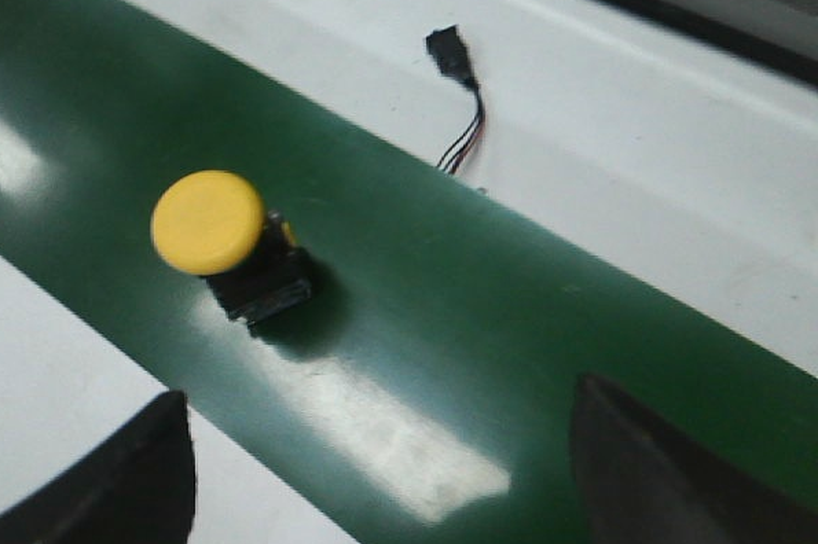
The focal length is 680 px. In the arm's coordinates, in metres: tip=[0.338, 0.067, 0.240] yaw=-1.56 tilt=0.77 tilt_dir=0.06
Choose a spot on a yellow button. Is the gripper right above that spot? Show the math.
Yellow button: pixel (208, 217)
Spot straight below the gripper: (411, 495)
Error right in the picture ≈ -0.056 m
Error up in the picture ≈ 0.075 m
Picture right, in the arm's axes = (cos(yaw), sin(yaw)) = (cos(-1.56), sin(-1.56)) = (0.011, -1.000)
Picture up, in the arm's axes = (-sin(yaw), cos(yaw)) = (1.000, 0.011)
Move = error right × picture right + error up × picture up = -0.056 × (0.011, -1.000) + 0.075 × (1.000, 0.011) = (0.074, 0.057) m
Target = tip + move = (0.338, 0.067) + (0.074, 0.057) = (0.412, 0.124) m
Distance to move = √(0.074² + 0.057²) = 0.093 m
Lined up (within 0.02 m)? 0.093 ≥ 0.02, so no
